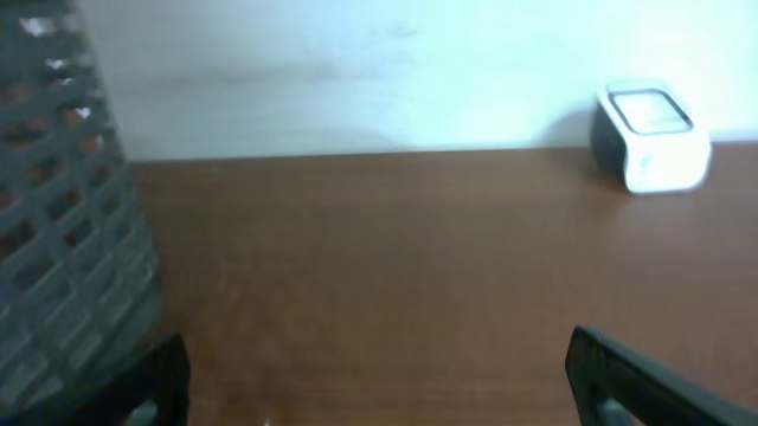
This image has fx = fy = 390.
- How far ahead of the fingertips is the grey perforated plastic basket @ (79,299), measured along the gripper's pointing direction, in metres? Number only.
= 0.127
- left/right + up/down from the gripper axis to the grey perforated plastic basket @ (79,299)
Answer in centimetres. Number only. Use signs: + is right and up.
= -19.5, -8.7
